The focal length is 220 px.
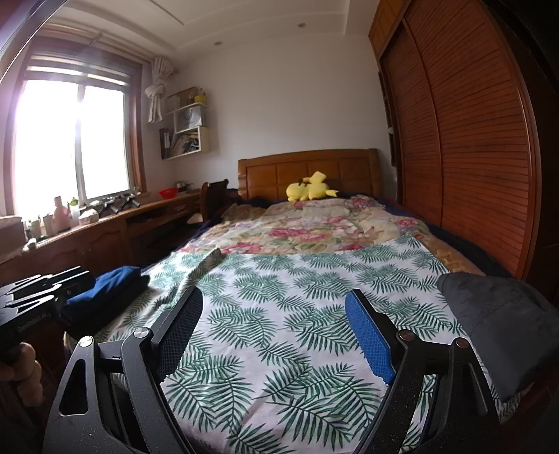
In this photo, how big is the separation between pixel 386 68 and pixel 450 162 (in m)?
1.155

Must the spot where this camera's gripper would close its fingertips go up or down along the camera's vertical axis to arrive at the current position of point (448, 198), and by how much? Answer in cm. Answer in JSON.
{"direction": "up", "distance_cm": 21.1}

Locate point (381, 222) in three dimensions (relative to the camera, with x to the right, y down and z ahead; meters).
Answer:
(0.572, -0.050, 1.034)

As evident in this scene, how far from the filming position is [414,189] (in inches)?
51.01

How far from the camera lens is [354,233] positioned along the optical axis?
1053 millimetres

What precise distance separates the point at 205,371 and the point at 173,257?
0.762 meters

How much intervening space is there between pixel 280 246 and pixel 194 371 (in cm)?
75.0

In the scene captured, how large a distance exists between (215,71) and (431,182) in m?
2.464

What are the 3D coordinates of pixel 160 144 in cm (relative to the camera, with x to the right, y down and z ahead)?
(-128.4, -99.5, 206.5)

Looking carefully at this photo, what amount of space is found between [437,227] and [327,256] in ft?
1.855

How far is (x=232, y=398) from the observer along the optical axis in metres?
0.280

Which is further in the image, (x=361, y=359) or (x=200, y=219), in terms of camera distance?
(x=200, y=219)

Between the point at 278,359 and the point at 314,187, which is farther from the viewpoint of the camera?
the point at 314,187

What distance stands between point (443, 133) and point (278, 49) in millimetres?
2005

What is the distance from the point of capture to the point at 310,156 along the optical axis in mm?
2001

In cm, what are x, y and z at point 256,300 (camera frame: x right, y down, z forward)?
(-4.8, 19.7, 60.1)

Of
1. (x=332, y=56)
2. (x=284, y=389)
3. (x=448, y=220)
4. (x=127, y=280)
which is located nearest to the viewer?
(x=284, y=389)

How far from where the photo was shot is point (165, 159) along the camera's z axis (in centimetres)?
213.5

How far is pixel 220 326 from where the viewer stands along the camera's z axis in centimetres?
49.3

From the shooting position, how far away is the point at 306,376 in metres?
0.319

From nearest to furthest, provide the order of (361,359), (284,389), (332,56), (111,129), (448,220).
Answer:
(284,389)
(361,359)
(448,220)
(111,129)
(332,56)

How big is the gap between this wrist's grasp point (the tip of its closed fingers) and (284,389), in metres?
0.285

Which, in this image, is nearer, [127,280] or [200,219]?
[127,280]

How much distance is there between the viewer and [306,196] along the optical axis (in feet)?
6.132

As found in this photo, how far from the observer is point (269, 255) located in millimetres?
926

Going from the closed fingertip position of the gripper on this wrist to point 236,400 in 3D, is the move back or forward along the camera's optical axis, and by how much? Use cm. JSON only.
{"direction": "forward", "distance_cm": 14.8}

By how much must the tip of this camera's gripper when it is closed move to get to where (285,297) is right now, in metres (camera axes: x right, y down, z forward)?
(0.037, 0.152, 0.473)
